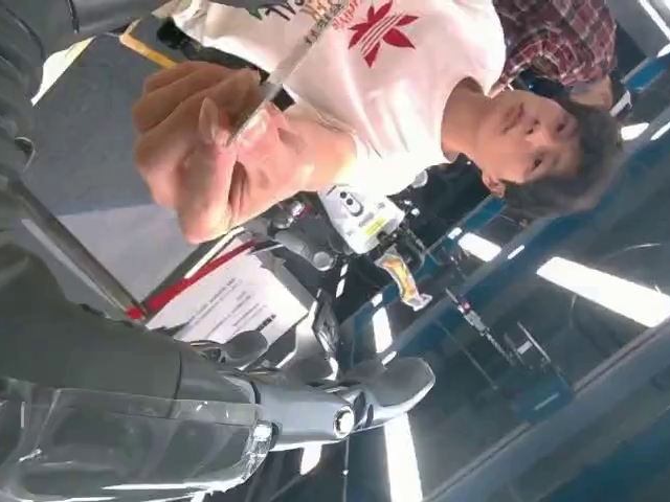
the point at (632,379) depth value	2.244 meters
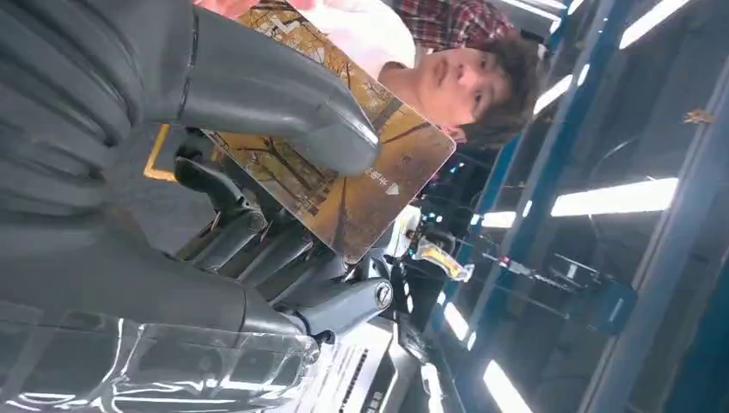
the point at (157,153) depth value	1.896 meters
